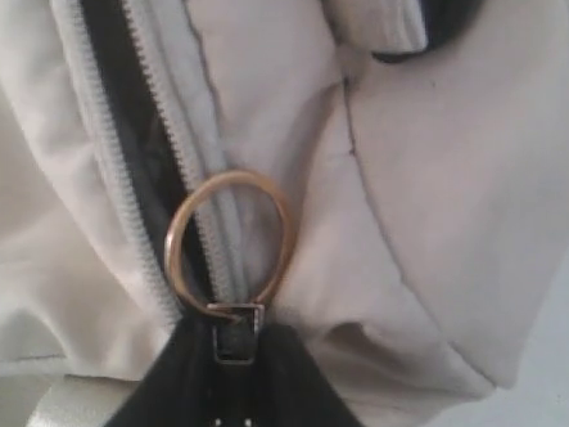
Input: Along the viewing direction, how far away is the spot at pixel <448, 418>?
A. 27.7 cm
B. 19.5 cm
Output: A
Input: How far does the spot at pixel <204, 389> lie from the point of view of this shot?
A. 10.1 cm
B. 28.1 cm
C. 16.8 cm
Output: A
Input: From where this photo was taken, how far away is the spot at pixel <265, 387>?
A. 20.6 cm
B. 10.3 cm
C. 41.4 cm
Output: B
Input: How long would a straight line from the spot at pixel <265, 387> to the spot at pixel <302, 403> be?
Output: 1.5 cm
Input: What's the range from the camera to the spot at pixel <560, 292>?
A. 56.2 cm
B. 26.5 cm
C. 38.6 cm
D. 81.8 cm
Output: B
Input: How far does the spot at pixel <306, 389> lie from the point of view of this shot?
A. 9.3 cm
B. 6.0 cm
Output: A
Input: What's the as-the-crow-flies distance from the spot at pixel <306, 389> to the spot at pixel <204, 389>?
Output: 1.8 cm
